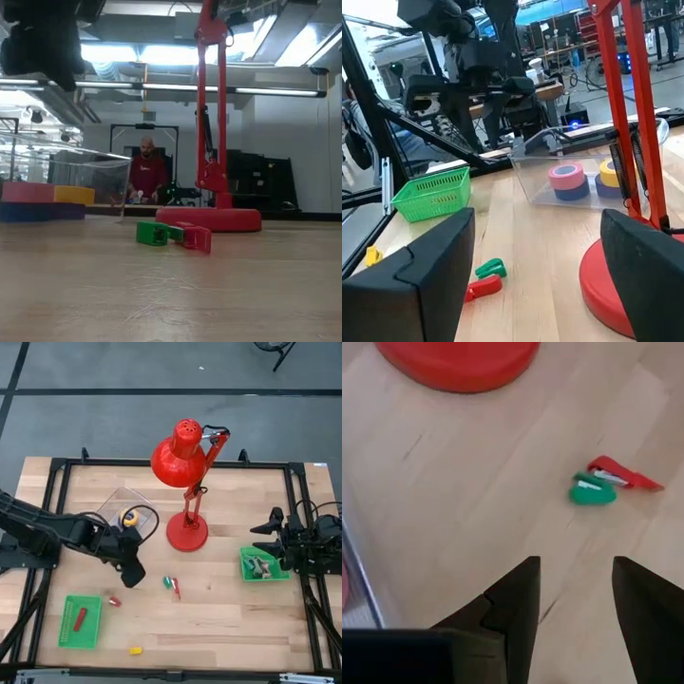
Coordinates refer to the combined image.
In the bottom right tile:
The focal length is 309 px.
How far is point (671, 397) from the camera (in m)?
0.319
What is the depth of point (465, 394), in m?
0.260
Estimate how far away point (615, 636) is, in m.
0.278
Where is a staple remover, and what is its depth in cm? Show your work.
Position in the image: (606, 485)
Opposite edges: (573, 485), (615, 500)
Apparent span = √((615 − 573)² + (500 − 485)²) = 45 px
True span ≈ 3.9 cm
Distance = focal length × true span / apparent span = 309 × 3.9 / 45 = 26.8 cm
